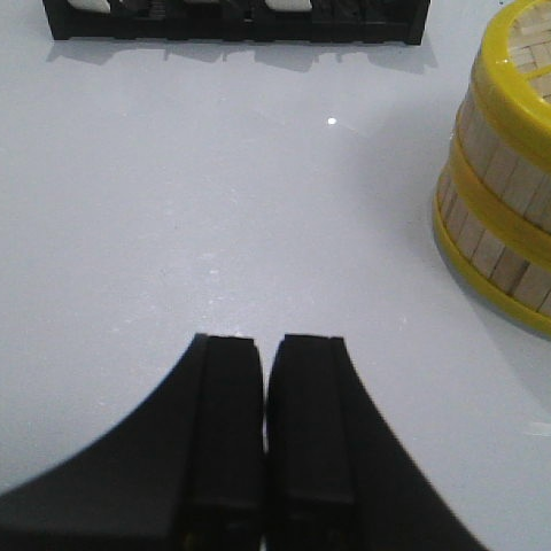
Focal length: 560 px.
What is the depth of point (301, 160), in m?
0.491
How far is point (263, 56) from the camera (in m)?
0.601
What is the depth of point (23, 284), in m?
0.394
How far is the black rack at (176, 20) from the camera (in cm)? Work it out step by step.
True size ~ 39.8 cm
Edge pixels: (49, 22), (424, 22)
Apparent size = 424 - 49 = 375 px
Depth = focal length * true size / apparent size = 560 * 39.8 / 375 = 59.4 cm
